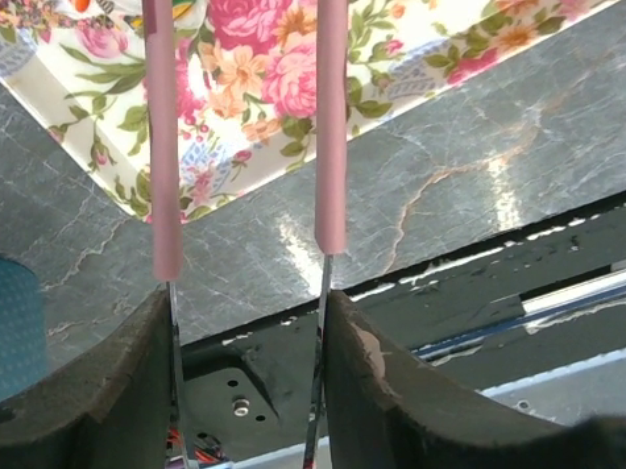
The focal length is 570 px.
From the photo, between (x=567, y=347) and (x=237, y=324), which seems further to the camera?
(x=567, y=347)

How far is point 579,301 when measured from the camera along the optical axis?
12.96 inches

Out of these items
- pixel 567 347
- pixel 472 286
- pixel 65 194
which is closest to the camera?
pixel 65 194

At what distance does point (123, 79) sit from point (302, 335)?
0.563 feet

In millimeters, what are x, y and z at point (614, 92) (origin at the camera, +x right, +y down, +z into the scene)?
(124, -59, 247)

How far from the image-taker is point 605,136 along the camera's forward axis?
261 mm

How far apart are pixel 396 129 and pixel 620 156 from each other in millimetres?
107

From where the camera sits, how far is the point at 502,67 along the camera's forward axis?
233 millimetres

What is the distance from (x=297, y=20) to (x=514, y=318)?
21.4 cm

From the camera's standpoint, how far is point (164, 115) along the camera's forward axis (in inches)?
4.74

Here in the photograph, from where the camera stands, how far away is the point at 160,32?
11.6 centimetres

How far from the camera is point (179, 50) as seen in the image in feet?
0.67

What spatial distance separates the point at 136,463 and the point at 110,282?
208 millimetres

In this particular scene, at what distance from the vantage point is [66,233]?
25.4cm

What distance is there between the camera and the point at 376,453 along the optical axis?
0.241 feet

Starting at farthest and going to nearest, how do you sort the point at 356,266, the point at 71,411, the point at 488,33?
the point at 356,266, the point at 488,33, the point at 71,411

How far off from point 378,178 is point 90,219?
0.13 meters

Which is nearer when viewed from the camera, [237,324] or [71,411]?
[71,411]

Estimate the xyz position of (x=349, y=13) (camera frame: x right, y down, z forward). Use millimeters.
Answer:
(13, -79, 206)

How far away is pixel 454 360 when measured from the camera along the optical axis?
0.34 metres

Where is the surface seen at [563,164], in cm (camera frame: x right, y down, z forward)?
(11.2, -3.2, 26.8)

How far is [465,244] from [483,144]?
0.189 feet

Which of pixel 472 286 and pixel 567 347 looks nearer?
pixel 472 286
